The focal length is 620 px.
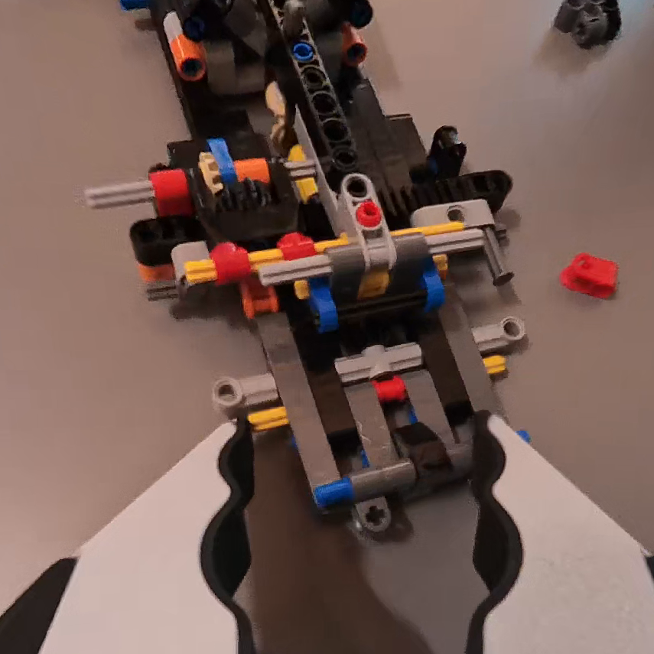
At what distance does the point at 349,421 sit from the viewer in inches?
6.01

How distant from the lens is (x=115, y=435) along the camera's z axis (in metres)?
0.159

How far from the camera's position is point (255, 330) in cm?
17.6

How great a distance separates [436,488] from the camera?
15.6 centimetres

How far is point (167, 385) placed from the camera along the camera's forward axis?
0.167 meters

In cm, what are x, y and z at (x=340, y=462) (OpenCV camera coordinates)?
(0.4, 3.6, 15.4)

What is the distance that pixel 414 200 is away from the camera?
0.177 metres

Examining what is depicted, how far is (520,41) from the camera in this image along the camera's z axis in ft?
0.771

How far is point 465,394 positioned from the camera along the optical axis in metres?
0.161

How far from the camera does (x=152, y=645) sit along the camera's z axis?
0.071m
